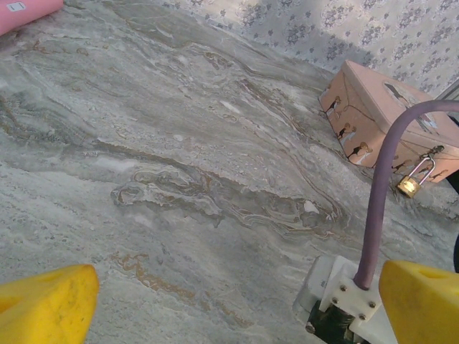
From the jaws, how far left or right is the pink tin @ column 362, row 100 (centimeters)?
20.0 centimeters right.
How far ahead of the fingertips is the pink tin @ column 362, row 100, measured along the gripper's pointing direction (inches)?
Something like 15.1 inches.
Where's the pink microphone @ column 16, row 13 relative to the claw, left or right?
From what I can see, left.
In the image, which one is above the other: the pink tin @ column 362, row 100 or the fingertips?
The pink tin @ column 362, row 100 appears above the fingertips in the image.
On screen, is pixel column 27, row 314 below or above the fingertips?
Pixel column 27, row 314 appears below the fingertips in the photo.
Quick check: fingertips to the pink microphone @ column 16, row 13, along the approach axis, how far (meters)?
I'd say 0.273 meters.
